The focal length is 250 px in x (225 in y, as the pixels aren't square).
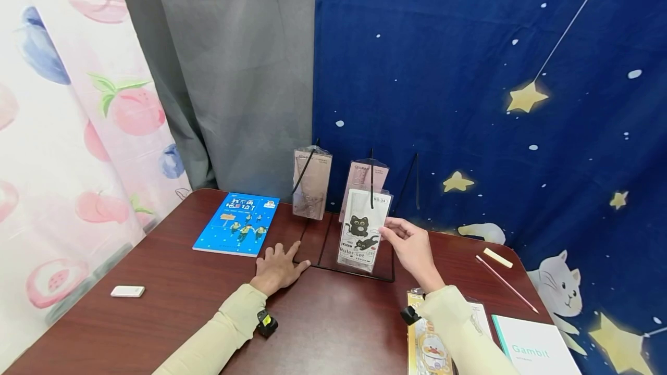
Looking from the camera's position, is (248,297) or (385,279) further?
(385,279)

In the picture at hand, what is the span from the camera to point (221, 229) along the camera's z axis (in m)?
0.632

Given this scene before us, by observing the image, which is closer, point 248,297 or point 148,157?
point 248,297

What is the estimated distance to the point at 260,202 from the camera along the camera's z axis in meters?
0.727

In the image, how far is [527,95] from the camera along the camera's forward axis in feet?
1.569

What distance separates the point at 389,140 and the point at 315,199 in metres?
0.241

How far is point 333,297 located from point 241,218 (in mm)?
333

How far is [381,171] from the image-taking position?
54.5 cm

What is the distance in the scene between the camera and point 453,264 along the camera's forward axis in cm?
65.2

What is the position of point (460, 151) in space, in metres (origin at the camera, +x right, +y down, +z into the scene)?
(0.279, -0.091, 0.568)

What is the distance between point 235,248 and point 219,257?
4.0 cm

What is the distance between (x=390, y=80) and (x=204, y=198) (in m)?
0.614

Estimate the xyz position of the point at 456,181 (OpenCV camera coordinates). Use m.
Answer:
(0.300, -0.014, 0.631)

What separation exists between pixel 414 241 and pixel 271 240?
36.2 centimetres

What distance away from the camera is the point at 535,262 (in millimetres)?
658

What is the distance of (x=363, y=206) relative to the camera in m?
0.484

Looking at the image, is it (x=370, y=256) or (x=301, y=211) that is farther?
(x=301, y=211)

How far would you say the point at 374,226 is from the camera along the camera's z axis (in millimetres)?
495

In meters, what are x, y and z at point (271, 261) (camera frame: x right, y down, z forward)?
(-0.147, 0.178, 0.533)

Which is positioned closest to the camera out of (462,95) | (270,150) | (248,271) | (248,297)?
(248,297)

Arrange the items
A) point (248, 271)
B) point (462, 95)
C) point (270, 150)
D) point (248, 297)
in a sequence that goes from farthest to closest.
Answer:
point (270, 150) → point (248, 271) → point (462, 95) → point (248, 297)

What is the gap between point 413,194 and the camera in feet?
2.175

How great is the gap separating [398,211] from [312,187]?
271 millimetres
